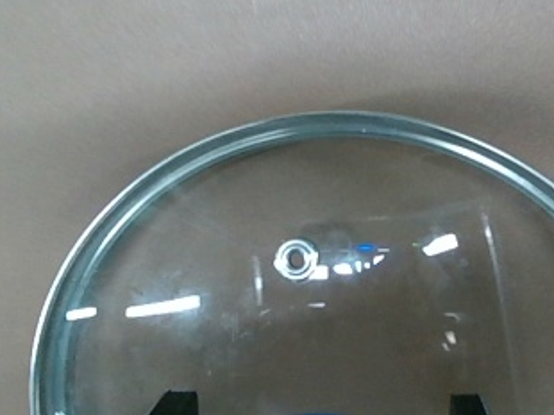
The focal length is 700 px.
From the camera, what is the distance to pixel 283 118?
0.192 meters

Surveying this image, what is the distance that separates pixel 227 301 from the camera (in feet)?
0.688

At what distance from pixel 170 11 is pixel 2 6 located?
0.151ft

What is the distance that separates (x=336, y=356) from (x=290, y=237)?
40 millimetres

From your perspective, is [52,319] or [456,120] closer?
[456,120]

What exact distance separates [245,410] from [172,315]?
37mm

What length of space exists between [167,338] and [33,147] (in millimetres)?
68

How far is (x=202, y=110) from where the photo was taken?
0.198m

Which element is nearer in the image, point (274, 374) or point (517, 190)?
point (517, 190)

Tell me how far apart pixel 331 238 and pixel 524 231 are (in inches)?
2.20

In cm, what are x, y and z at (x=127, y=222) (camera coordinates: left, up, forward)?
(4.2, -0.4, 20.5)

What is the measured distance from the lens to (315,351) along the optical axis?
0.211 metres

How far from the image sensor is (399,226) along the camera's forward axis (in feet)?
0.651

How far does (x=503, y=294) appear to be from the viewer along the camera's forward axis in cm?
19.9

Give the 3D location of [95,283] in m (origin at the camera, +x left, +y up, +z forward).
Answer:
(0.052, -0.022, 0.211)

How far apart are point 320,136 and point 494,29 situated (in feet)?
0.185

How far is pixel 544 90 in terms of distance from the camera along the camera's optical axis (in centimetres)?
18.5

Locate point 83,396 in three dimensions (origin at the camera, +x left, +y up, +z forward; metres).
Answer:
(0.057, -0.056, 0.220)

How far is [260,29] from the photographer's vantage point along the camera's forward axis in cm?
19.1

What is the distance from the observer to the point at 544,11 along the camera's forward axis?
180mm
